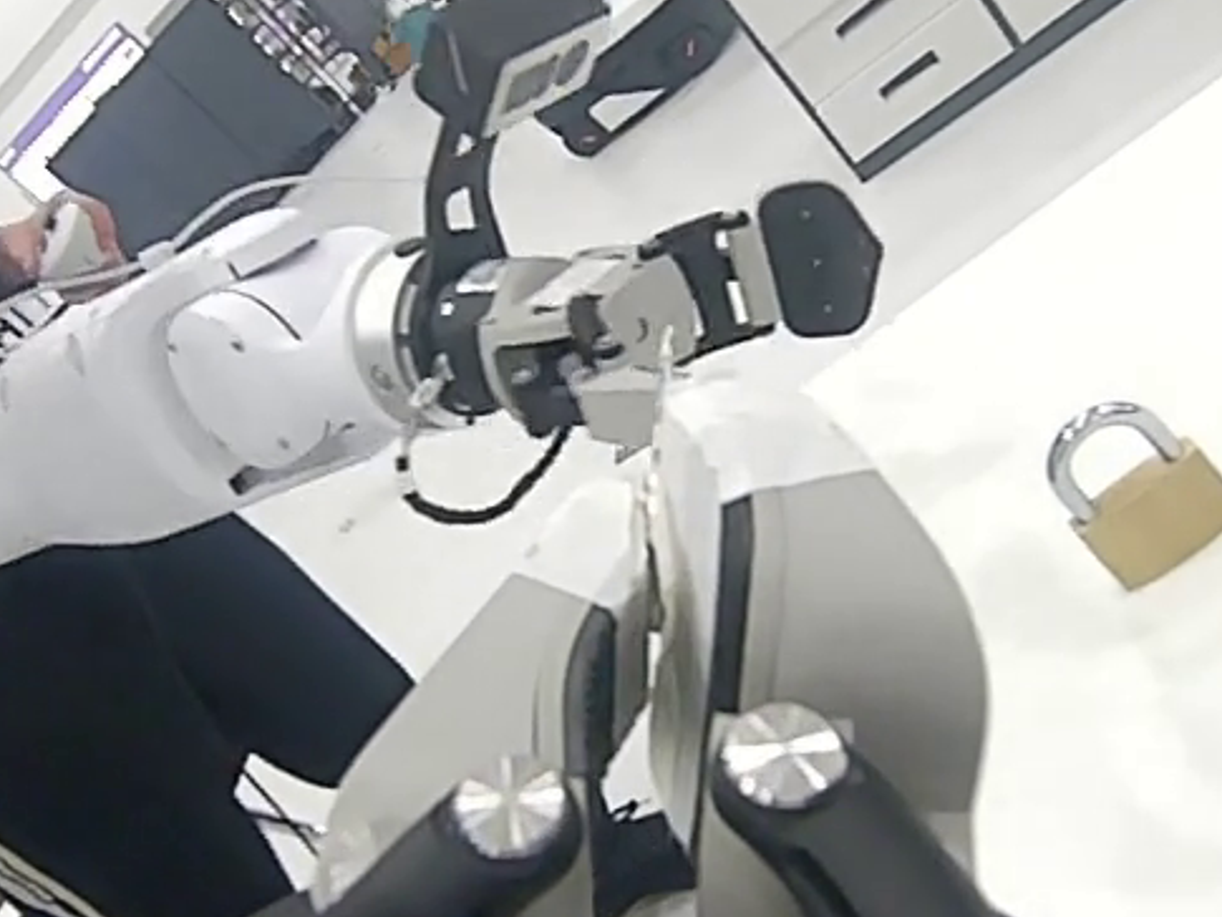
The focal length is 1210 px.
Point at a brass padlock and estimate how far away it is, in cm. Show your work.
Location: (1170, 502)
Opposite edges: (1078, 532), (1188, 443)
Size in the image = sqrt((1188 - 1078)**2 + (532 - 443)**2) = 141 px
True size ~ 4.1 cm
Distance from the camera = focal length * true size / size in the image = 1210 * 4.1 / 141 = 35.2 cm
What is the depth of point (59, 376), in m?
0.51
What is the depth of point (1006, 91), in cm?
199.5
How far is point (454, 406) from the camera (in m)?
0.44
